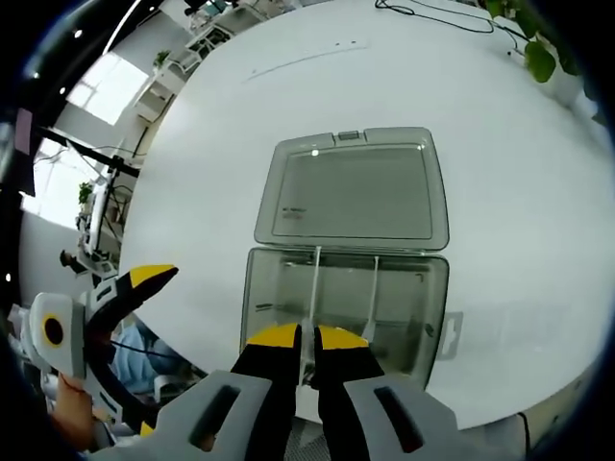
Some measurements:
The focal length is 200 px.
<question>Could you work out the distance between the surface at [261, 341] and the surface at [236, 257], in mm? Format: JSON</question>
<answer>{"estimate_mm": 163}</answer>
<question>camera to the surface at [138, 195] distance pls
Answer in mm. Format: JSON</question>
<answer>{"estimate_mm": 448}</answer>
<question>How far off is the surface at [200, 259] from whoever took this picture, in mm? Format: JSON</question>
<answer>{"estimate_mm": 262}</answer>
<question>I need to know: is the surface at [261, 341] nearer the camera than the surface at [277, 165] is? Format: JSON</question>
<answer>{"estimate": true}</answer>
<question>Estimate, in the real 3D scene, the distance from the surface at [277, 165] to the surface at [200, 259]. Answer in mm. Format: JSON</question>
<answer>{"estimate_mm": 174}</answer>
<question>Tell me how far into the scene the surface at [236, 257] sits, measured from the camera. Answer in mm. Format: JSON</question>
<answer>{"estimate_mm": 235}</answer>
<question>What is the distance between the camera and the surface at [229, 228], in mm? Format: JSON</question>
<answer>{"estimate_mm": 250}</answer>
